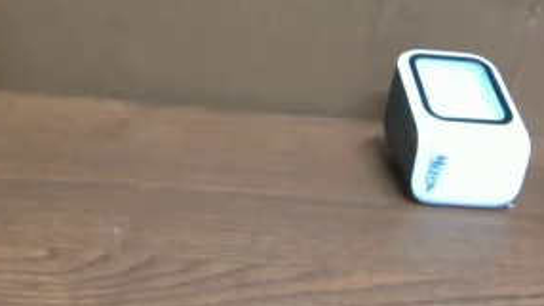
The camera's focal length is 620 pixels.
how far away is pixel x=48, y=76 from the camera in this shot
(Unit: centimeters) Maybe 60.6 centimeters.
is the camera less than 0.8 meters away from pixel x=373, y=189 Yes
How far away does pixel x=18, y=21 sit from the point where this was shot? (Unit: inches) It's 22.8 inches away.
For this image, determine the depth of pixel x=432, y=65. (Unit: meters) That's 0.544 meters.
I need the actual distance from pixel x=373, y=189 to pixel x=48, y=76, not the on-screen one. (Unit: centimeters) It comes to 33.7 centimeters.
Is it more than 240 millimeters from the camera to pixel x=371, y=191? Yes
